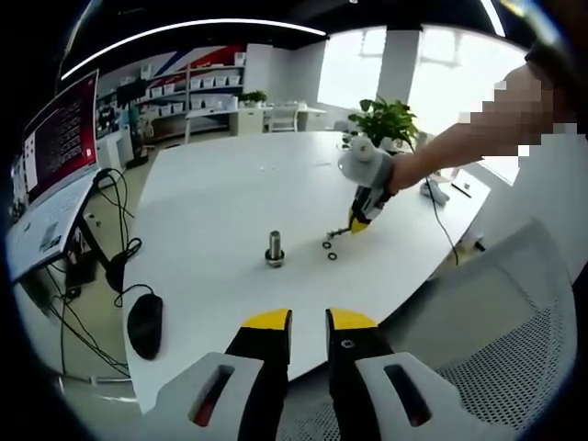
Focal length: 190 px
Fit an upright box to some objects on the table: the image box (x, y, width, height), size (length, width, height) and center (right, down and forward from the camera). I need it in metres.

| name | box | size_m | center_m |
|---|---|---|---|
| silver metal bolt | [266, 231, 19, 36] | [0.029, 0.022, 0.067] | [-0.032, 0.055, 0.334] |

